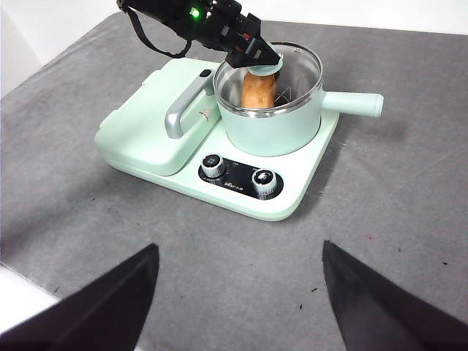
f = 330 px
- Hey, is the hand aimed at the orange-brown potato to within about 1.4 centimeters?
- no
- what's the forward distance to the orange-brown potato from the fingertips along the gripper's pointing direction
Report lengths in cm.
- 37.3 centimeters
